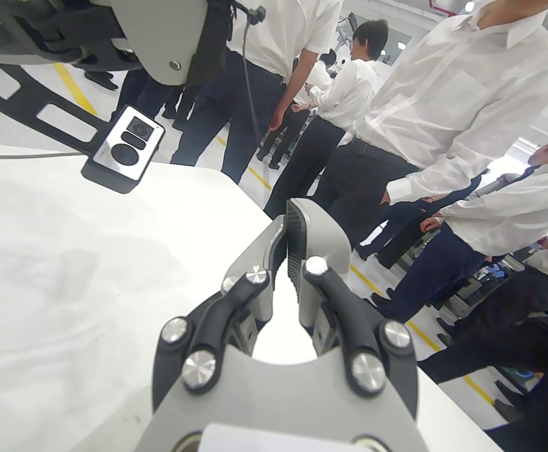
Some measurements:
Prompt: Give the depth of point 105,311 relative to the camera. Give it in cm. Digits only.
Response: 26.9

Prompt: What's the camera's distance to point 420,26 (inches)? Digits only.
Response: 166.6

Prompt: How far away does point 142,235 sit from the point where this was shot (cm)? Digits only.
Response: 37.2

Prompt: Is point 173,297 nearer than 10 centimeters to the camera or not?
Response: Nope

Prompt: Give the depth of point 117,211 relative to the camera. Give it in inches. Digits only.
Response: 15.0

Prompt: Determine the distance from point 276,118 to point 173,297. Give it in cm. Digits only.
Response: 111.9

